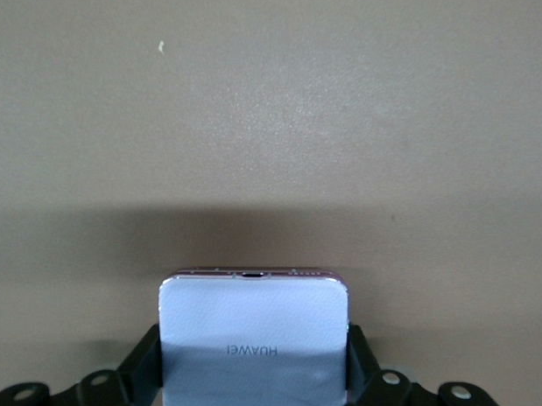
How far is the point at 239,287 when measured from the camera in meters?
0.128

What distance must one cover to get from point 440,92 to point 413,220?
0.055m

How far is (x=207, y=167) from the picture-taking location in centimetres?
14.1

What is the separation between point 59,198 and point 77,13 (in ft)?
0.241

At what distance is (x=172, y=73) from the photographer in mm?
138

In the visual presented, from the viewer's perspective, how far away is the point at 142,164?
5.50 inches

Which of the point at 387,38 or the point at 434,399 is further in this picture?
the point at 387,38

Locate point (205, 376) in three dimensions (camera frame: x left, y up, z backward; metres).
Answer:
(0.025, -0.067, -0.129)

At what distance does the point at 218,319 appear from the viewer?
128 mm

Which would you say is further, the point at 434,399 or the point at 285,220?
the point at 285,220

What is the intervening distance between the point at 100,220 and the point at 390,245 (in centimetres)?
12.3

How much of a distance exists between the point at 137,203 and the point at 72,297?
0.049 metres

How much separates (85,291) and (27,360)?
0.127 feet

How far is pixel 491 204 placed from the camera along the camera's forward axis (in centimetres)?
14.5

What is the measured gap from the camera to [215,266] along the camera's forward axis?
14.4 cm

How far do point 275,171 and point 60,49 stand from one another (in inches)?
3.84

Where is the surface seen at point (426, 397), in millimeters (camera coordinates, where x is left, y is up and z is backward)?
(-49, -61, -104)

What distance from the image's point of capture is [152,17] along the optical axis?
0.136 metres

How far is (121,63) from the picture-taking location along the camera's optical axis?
13.7 cm

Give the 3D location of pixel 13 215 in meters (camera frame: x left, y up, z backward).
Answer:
(0.105, -0.005, -0.139)
